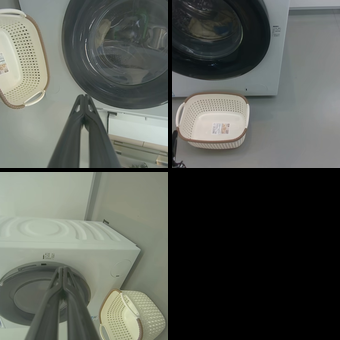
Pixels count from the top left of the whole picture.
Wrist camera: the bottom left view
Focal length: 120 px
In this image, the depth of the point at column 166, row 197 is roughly 409 mm.
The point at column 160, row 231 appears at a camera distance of 439 mm.
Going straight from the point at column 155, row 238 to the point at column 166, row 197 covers 135 mm.
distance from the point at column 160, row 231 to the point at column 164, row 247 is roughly 57 mm
